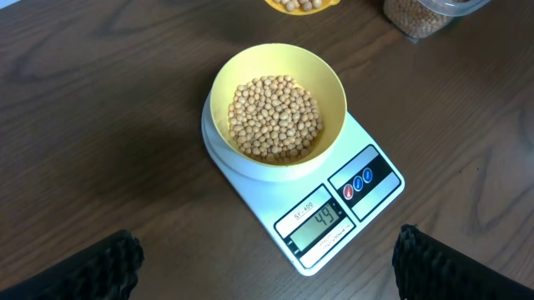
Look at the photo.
In the left-right direction, the display is displaced from the claw by 0.06 m to the right.
The gripper's remaining advance to be level with the display is 0.14 m.
From where the picture was taken, the yellow bowl at (268, 59) is about 0.27 m away.
Aligning the fingers with the yellow bowl at (268, 59), as seen in the wrist camera, takes a vertical move of 0.04 m up.
